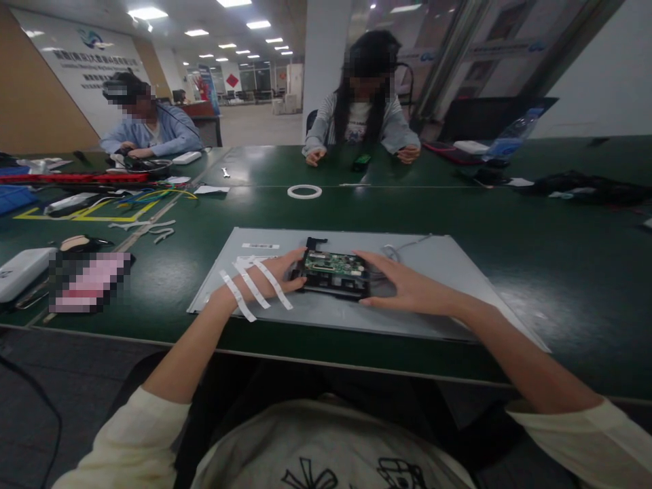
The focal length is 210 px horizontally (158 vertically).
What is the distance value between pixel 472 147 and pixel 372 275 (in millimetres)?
1108

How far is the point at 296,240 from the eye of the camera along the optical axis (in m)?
0.452

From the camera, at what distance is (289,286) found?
12.21 inches

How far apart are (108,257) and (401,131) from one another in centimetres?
135.0

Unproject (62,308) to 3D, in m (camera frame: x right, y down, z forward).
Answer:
(-0.455, 0.153, 0.268)

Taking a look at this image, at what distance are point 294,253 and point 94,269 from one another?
0.389 m

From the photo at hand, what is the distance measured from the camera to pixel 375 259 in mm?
355

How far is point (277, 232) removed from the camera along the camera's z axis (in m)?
0.457

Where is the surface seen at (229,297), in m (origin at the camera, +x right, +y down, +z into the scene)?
(-0.124, 0.093, 0.256)

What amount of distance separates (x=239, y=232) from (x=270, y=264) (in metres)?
0.187

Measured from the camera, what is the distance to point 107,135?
962mm

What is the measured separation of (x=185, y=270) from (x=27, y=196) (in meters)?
0.656

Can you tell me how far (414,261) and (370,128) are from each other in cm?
114.8

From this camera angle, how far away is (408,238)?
493 millimetres

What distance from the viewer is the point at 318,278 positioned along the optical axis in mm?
366

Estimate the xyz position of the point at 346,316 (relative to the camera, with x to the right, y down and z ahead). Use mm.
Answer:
(24, 134, 323)

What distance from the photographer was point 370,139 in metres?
1.216

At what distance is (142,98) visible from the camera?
913 millimetres

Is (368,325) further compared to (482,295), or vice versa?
(482,295)
